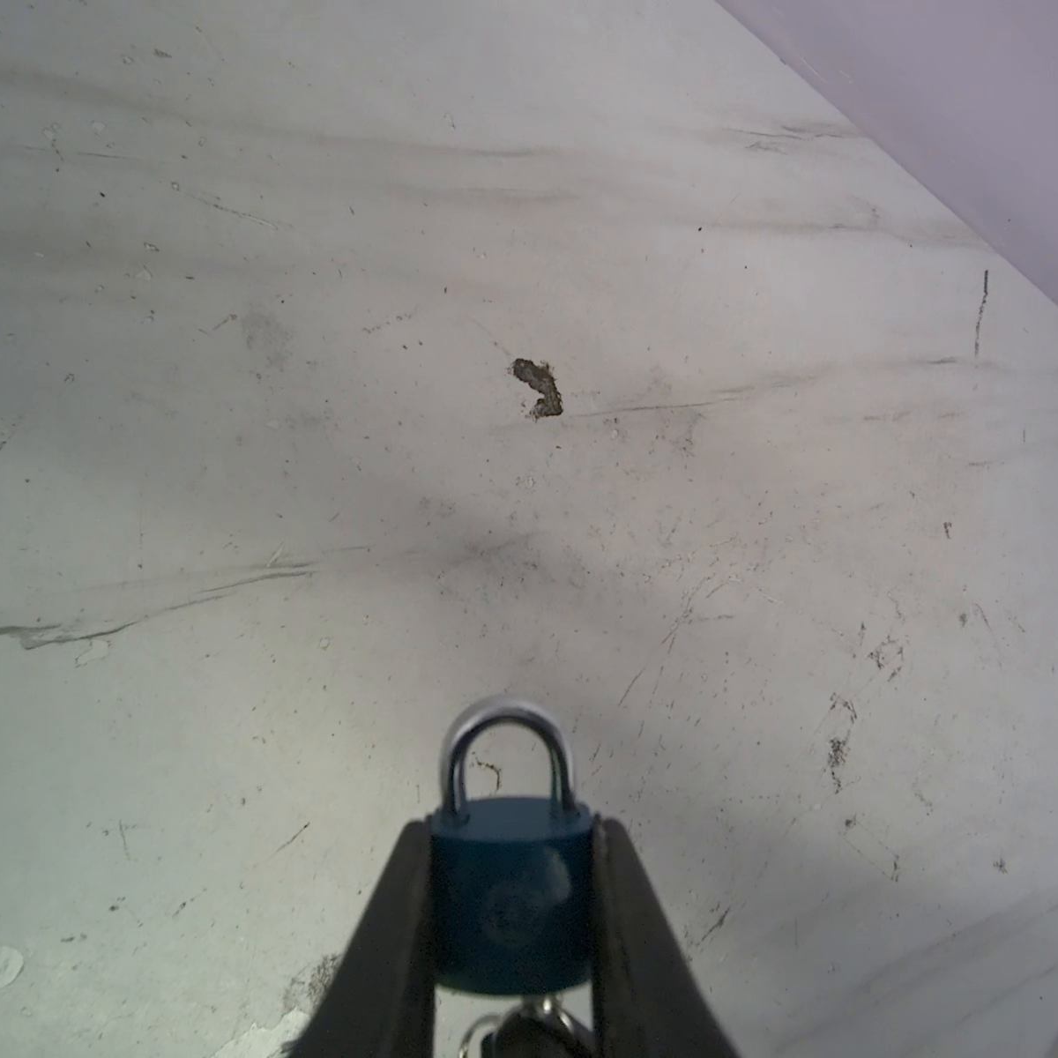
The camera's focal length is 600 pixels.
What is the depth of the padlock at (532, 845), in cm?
8.4
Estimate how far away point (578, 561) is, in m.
0.285
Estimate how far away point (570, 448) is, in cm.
29.0
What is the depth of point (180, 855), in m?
0.210
